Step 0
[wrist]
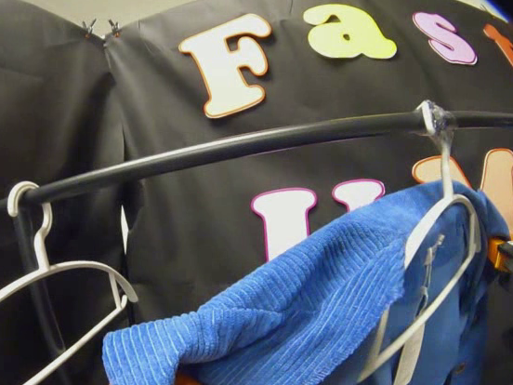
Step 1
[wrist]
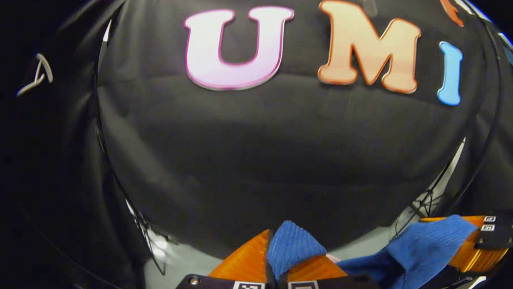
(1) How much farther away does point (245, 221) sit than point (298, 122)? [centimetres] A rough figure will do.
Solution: Roughly 17 centimetres farther from the camera.
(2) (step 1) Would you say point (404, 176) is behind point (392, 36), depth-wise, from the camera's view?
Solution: yes
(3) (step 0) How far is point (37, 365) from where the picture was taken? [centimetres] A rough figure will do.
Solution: Roughly 32 centimetres from the viewpoint.
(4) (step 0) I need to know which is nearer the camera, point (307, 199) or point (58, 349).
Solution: That would be point (58, 349).
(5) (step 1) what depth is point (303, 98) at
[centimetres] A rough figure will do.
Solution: 46 centimetres from the camera.
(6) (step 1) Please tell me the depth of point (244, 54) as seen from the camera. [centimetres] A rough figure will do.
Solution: It's roughly 44 centimetres from the lens.
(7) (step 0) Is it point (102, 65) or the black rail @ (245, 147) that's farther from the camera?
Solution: Point (102, 65) is farther.
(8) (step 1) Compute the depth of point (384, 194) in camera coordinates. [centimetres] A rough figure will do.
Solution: 48 centimetres from the camera.
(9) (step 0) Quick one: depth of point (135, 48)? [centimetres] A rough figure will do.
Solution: I'd say 82 centimetres.
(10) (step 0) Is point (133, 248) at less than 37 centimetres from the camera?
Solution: no
